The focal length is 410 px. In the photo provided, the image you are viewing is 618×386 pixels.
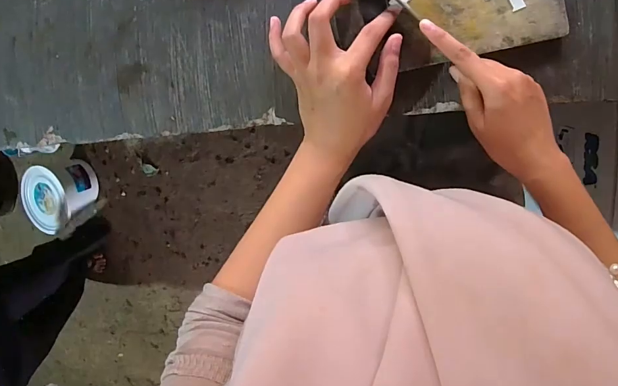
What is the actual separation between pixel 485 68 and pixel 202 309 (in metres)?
0.331

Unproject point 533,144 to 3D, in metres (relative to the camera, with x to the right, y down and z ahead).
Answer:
(0.184, -0.036, 0.294)

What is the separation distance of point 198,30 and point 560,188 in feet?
1.187

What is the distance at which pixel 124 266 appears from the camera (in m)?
1.517

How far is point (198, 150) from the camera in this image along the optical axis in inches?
53.63

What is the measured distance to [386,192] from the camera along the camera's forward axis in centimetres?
25.7

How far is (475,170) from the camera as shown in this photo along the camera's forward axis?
0.550m

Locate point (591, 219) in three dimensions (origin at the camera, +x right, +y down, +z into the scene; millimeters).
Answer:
(245, 32, 292)

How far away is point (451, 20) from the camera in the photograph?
1.092 ft

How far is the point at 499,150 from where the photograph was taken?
1.022 feet

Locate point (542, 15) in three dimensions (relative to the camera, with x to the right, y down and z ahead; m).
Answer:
(0.229, -0.173, 0.323)

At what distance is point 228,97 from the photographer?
37.9cm

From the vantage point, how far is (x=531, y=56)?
0.352 meters

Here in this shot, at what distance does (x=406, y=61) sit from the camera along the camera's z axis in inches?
13.59

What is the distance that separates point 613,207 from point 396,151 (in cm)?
39.2
